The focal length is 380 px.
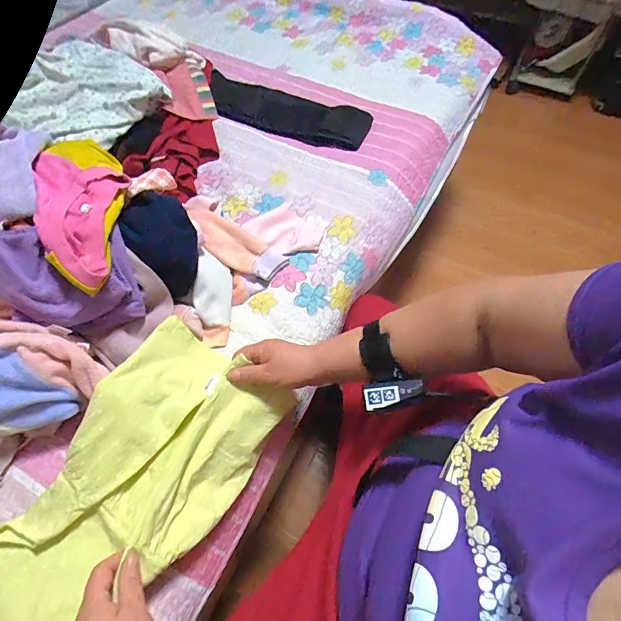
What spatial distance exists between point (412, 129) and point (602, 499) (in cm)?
80.7

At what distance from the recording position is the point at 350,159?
0.804m

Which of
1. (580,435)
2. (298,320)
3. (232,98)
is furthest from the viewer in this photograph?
(232,98)

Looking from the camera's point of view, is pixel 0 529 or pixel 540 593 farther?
pixel 0 529

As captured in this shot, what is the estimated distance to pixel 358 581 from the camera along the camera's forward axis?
13.52 inches

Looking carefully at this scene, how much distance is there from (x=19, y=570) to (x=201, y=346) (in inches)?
12.49

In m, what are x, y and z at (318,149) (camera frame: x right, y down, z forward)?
(0.016, -0.345, 0.818)

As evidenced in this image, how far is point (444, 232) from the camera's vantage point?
137.3cm

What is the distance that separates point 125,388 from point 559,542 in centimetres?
45.3

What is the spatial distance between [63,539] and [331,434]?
2.200ft

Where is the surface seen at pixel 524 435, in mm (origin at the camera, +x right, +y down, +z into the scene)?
(143, 84, 255)

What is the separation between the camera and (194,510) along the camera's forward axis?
450 mm

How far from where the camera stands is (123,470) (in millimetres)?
453

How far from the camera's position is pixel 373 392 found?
1.403 ft

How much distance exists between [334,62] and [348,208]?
48.2 cm

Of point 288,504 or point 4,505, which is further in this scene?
point 288,504

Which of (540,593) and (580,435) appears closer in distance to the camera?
(540,593)

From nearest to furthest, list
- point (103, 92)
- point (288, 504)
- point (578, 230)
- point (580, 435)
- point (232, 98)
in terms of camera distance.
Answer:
point (580, 435), point (103, 92), point (232, 98), point (288, 504), point (578, 230)

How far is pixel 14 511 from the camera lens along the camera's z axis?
0.468 meters

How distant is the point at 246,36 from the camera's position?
108.0 cm

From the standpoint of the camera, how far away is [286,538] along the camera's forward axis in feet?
3.111

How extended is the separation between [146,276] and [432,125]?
687 mm

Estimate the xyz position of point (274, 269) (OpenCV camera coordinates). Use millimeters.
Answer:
(-61, -69, 642)
